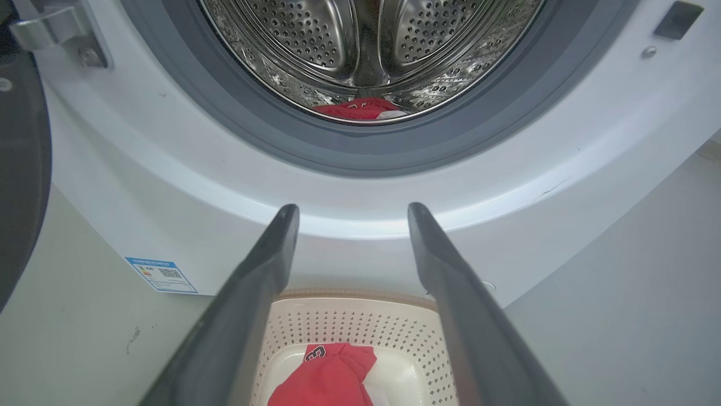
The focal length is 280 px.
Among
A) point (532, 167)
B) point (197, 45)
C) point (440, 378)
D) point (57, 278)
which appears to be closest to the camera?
point (197, 45)

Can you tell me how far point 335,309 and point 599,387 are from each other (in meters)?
0.470

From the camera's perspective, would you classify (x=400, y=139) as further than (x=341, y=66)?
No

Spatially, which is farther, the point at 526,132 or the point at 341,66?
the point at 341,66

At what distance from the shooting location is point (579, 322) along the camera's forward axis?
1.691 ft

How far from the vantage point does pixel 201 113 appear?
0.234 meters

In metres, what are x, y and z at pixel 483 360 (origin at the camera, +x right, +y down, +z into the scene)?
(0.025, 0.034, 0.056)

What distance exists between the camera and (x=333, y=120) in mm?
327

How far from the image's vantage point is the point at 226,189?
0.292 metres

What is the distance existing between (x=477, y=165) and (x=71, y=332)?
25.37 inches

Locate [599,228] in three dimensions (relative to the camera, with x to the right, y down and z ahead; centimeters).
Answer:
(27.6, 3.8, 30.8)

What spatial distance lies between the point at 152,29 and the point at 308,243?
0.240 metres

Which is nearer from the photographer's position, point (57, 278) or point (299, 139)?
point (299, 139)

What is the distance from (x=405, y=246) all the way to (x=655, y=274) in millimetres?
706

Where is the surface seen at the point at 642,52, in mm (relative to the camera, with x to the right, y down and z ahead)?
(206, -103, 188)

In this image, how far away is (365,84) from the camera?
0.600m

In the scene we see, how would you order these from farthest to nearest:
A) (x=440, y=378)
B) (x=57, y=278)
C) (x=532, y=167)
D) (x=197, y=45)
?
(x=57, y=278) → (x=440, y=378) → (x=532, y=167) → (x=197, y=45)

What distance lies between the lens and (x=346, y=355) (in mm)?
418

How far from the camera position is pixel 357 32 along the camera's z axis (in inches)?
20.96

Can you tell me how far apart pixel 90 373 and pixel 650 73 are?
737 mm

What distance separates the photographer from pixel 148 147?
0.825ft

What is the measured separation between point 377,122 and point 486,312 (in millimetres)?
290

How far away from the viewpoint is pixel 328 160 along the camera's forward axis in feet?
0.878
